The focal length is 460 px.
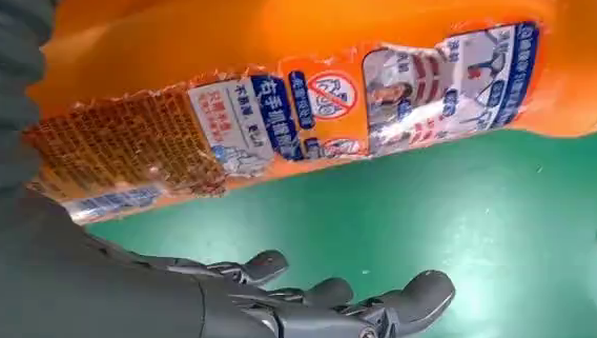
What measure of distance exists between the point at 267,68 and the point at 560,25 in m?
0.084

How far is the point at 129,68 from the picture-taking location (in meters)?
0.124

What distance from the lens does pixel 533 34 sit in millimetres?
122

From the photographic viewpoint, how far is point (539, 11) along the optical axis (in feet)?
0.392

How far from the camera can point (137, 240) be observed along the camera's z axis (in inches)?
11.60

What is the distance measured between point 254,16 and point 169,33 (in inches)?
0.87

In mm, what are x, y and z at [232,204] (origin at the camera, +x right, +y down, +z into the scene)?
(-37, 21, 268)

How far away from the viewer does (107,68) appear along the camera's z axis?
0.124 m

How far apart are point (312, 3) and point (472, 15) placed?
4.3cm

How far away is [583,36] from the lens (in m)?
0.120

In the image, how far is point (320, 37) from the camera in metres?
0.119

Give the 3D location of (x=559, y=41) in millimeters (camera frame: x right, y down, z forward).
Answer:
(76, -37, 123)

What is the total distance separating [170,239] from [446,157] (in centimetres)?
17.5

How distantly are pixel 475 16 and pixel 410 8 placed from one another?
1.9 centimetres

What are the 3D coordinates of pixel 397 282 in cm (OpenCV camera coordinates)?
(8.2, 9.3, 36.5)

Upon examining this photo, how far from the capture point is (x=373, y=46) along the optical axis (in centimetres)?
12.1

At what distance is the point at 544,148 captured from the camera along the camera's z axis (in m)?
0.240
